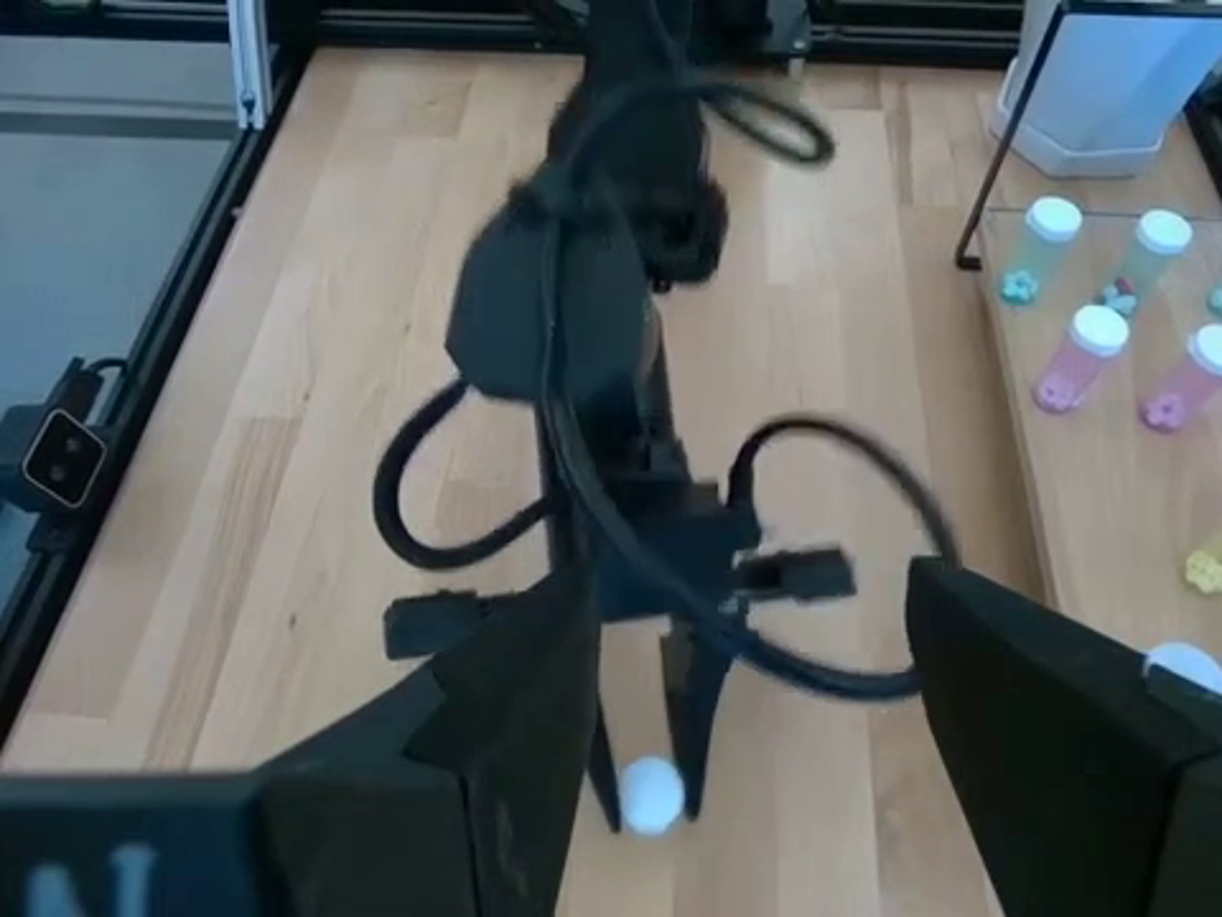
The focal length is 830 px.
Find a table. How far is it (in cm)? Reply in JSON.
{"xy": [347, 332], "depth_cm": 53.7}
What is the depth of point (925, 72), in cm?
68.3
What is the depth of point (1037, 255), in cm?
46.4
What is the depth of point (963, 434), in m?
0.496
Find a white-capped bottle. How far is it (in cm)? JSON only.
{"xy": [655, 801], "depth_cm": 32.6}
